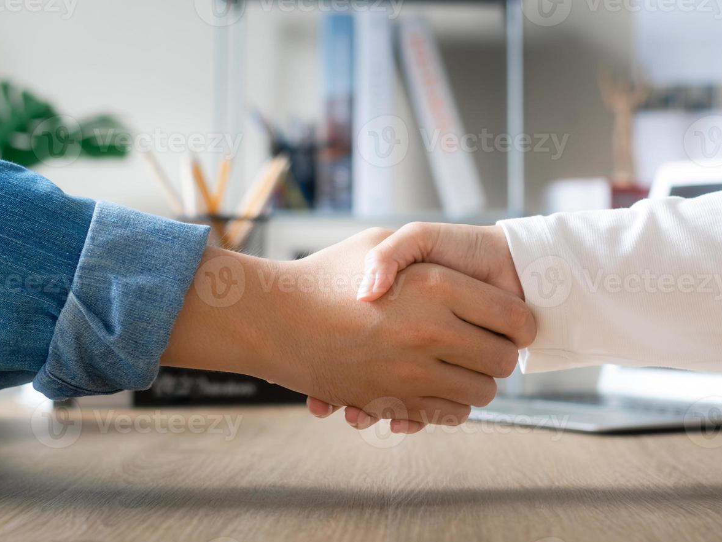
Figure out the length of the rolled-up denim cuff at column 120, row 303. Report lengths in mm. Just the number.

120

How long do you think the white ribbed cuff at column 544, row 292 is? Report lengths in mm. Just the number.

98

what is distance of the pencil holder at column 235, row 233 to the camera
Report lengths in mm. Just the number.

1171

